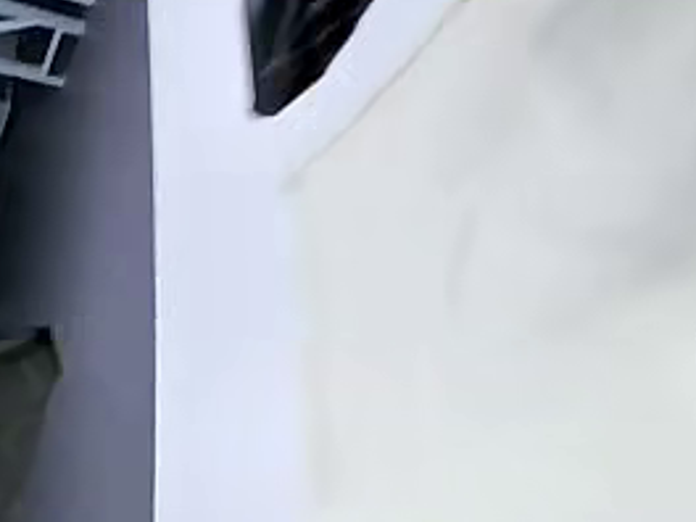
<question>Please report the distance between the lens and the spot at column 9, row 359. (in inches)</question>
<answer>The depth is 3.5in.</answer>
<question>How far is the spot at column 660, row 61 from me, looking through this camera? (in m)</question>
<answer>About 0.250m.</answer>
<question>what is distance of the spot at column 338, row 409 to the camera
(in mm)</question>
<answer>Looks like 403mm.</answer>
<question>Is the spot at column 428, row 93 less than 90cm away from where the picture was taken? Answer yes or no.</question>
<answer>yes</answer>
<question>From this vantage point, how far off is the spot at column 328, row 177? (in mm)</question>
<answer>Estimated at 463mm.</answer>
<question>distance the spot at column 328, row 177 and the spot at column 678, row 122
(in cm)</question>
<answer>My estimate is 25.2cm.</answer>
